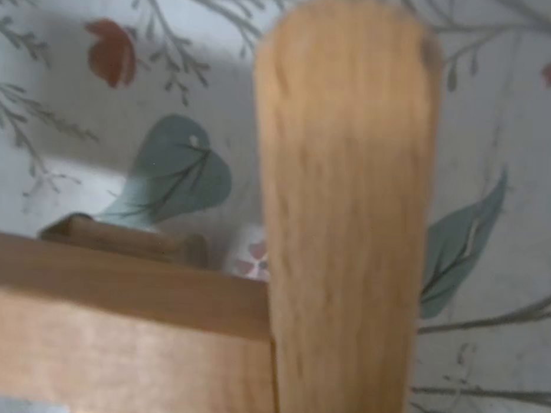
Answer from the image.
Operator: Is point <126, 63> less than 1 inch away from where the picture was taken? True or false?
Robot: false
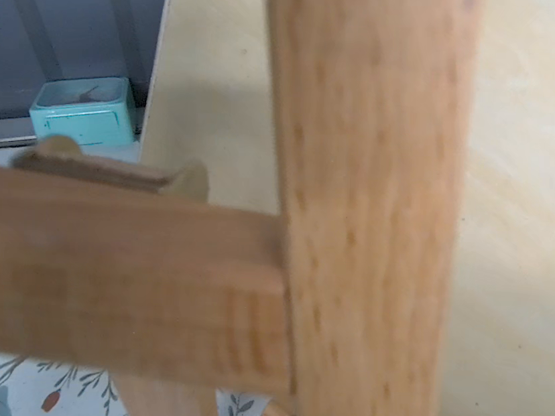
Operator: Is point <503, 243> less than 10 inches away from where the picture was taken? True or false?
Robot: true
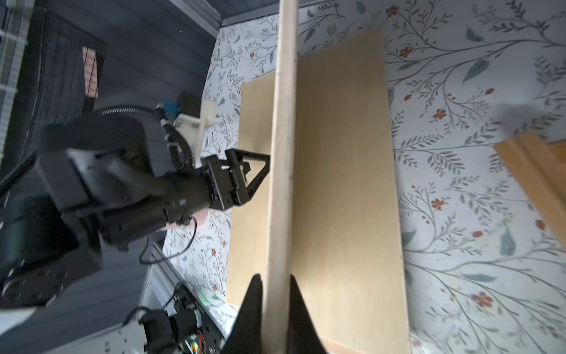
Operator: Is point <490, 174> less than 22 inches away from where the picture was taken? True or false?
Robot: true
